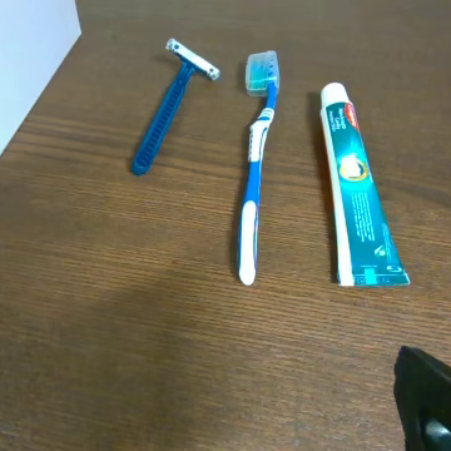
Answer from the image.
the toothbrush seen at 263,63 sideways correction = right by 6.0 cm
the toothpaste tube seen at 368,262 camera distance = 21.0 cm
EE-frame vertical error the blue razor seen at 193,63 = up by 5.5 cm
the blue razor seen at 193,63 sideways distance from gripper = right by 0.8 cm
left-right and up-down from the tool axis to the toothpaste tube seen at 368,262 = right by 9.7 cm, then down by 3.4 cm
